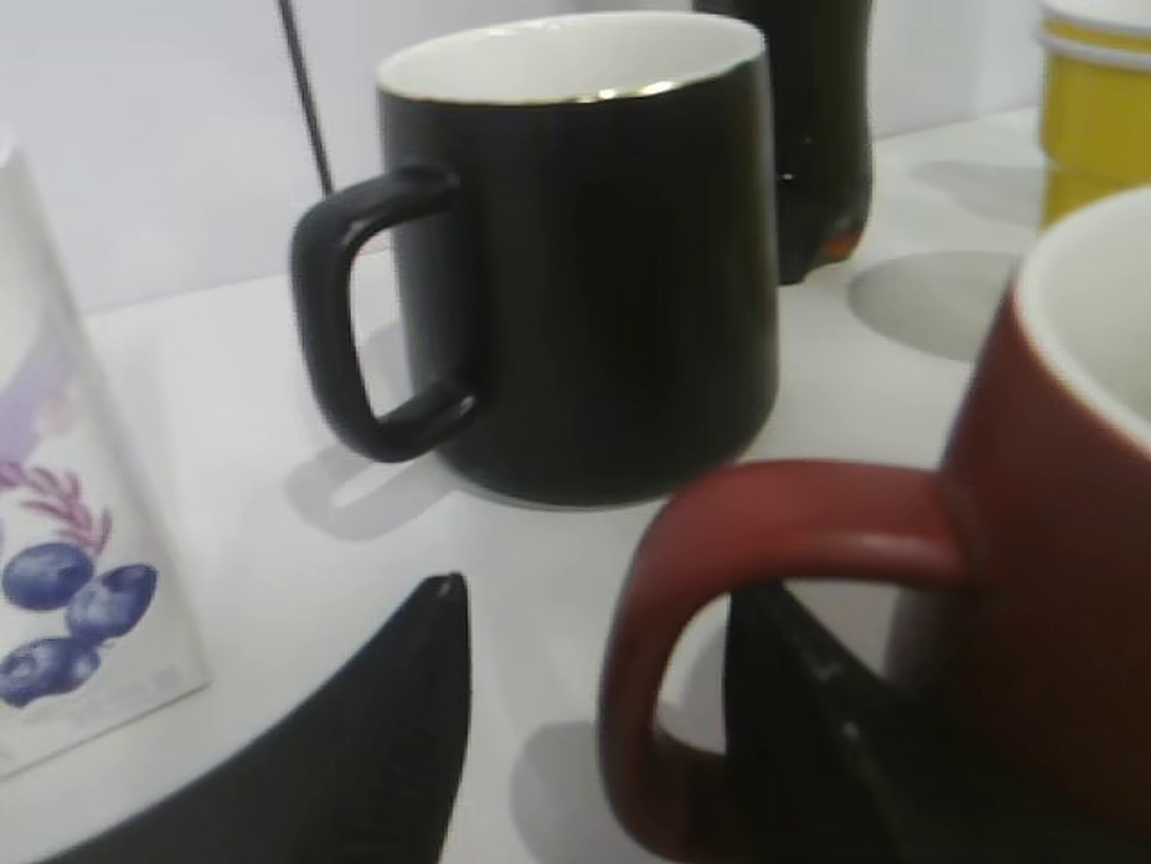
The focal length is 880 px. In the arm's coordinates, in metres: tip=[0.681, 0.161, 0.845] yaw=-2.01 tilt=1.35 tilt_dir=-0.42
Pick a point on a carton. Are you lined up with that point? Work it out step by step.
Carton: at (71, 539)
Spot straight below the gripper: (608, 788)
Offset right in the picture ≈ -0.077 m
Offset up in the picture ≈ 0.019 m
Picture right, in the arm's axes = (cos(yaw), sin(yaw)) = (cos(-2.01), sin(-2.01)) = (-0.425, -0.905)
Picture up, in the arm's axes = (-sin(yaw), cos(yaw)) = (0.905, -0.425)
Move = offset right × picture right + offset up × picture up = -0.077 × (-0.425, -0.905) + 0.019 × (0.905, -0.425) = (0.050, 0.062) m
Goal = tip + move = (0.681, 0.161) + (0.050, 0.062) = (0.731, 0.223) m
Distance to move = √(0.050² + 0.062²) = 0.080 m
Lined up (within 0.02 m)? 0.080 ≥ 0.02, so no
